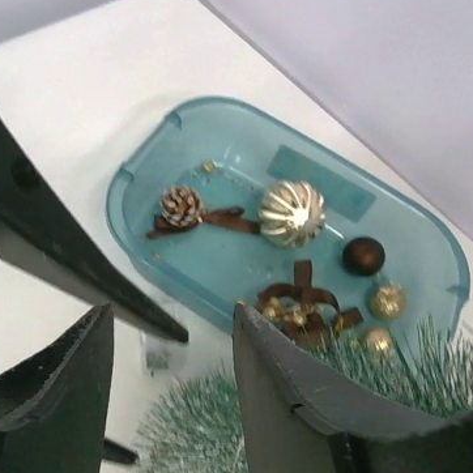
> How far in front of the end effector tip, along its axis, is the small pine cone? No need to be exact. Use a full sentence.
Measured along the approach axis, the fingertips are short of the small pine cone by 318 mm.
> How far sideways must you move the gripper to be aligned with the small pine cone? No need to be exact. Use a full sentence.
Measured sideways from the fingers, the position of the small pine cone is 6 mm to the right.
